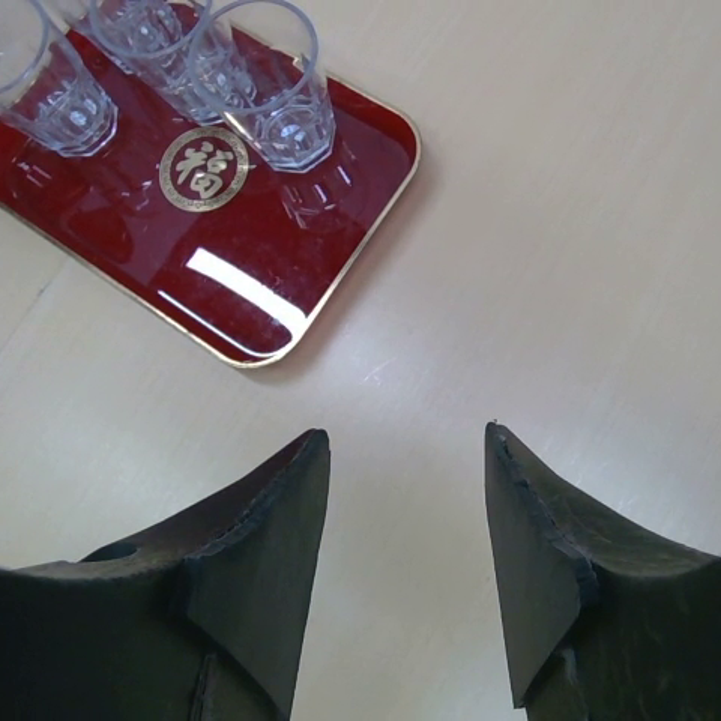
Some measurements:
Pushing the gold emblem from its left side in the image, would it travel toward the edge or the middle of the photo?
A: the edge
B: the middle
B

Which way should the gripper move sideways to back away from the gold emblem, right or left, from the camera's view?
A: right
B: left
A

